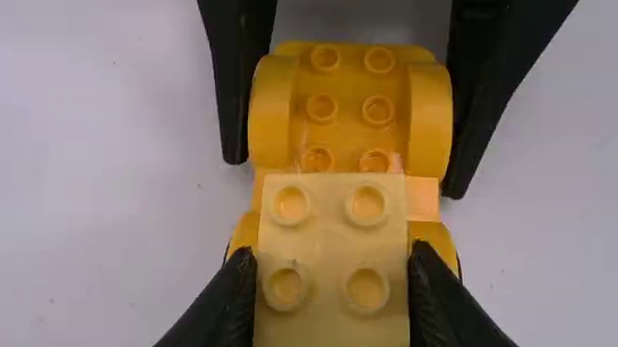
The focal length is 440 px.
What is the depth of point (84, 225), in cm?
13.8
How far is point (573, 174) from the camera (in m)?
0.141
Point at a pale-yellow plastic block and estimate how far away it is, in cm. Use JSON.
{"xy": [332, 309], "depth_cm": 8.2}
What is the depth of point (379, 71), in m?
0.126
